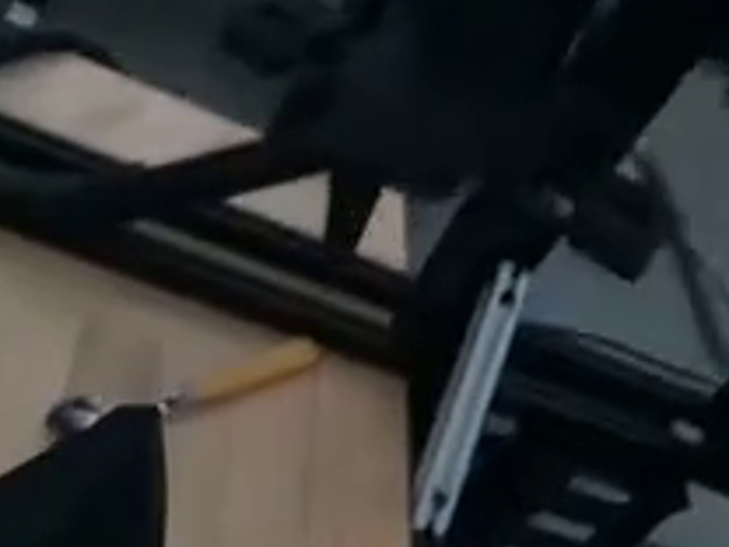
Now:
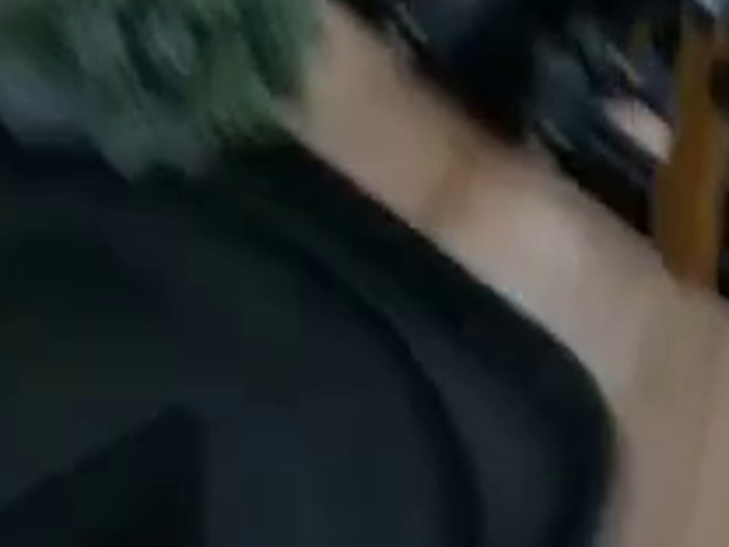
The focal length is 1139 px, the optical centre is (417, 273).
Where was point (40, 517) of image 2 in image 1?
on the gripper
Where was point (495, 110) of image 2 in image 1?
out of view
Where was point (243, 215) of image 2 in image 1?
out of view
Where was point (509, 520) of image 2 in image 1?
out of view
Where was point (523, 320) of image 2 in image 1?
out of view
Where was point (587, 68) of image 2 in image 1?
out of view
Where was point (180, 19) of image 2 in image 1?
out of view
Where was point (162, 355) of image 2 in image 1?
out of view
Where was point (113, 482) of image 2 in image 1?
on the gripper
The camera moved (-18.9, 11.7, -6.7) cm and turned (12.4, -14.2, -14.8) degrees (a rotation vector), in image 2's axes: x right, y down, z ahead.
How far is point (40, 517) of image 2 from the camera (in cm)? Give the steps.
Match in image 1: it moves with the camera, so can't triangulate
Estimated depth ~ 7.9 cm
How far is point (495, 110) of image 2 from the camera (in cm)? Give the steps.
Match in image 1: out of view, so can't triangulate
Estimated depth ~ 72.0 cm
